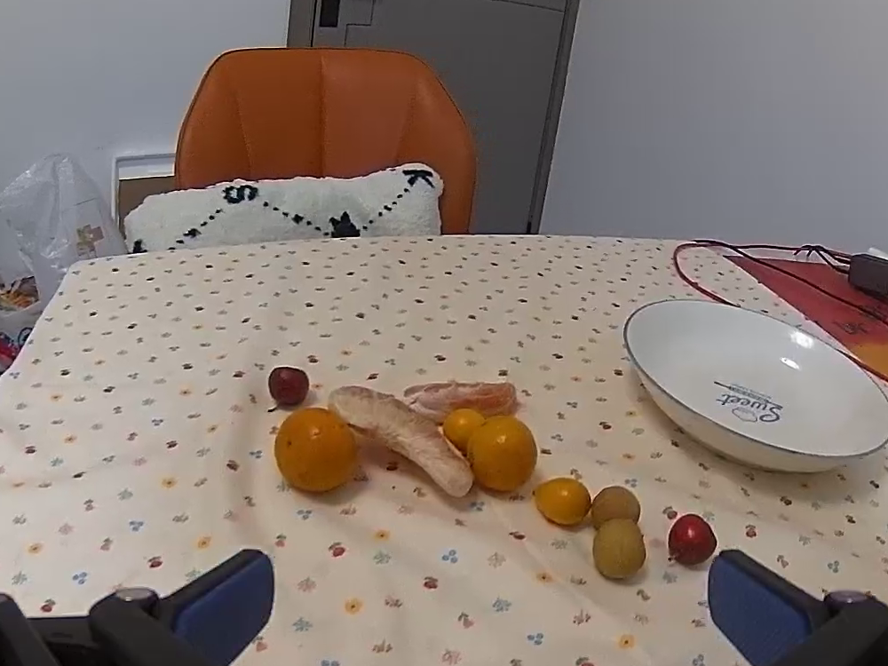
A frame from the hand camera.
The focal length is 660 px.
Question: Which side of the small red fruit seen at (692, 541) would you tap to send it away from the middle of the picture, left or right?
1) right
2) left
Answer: 2

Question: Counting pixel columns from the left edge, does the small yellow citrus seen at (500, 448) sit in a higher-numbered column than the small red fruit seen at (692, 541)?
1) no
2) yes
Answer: 1

